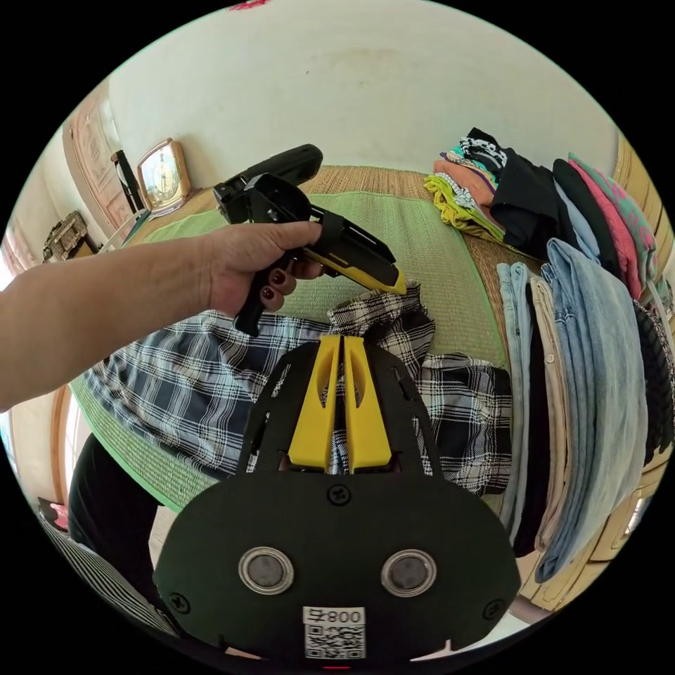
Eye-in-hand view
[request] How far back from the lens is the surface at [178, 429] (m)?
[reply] Its depth is about 0.173 meters.
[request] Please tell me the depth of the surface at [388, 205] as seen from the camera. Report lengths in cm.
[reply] Close to 38.5 centimeters.
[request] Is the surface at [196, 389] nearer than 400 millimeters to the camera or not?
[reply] yep
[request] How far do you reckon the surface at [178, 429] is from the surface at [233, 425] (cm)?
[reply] Around 8.2 centimeters.
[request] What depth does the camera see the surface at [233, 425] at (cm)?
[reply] Maybe 17.9 centimeters.
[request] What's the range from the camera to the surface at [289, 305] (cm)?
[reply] Somewhere near 26.2 centimeters.
